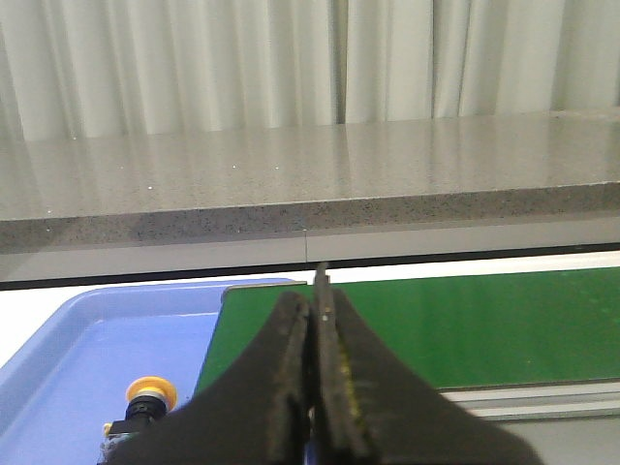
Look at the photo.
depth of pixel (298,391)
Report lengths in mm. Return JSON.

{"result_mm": 80}

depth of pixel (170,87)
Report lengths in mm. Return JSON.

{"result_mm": 1102}

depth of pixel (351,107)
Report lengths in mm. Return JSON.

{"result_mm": 1130}

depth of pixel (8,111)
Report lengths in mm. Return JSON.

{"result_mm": 1103}

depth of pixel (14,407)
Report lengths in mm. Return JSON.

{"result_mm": 393}

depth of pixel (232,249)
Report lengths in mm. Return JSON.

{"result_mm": 622}

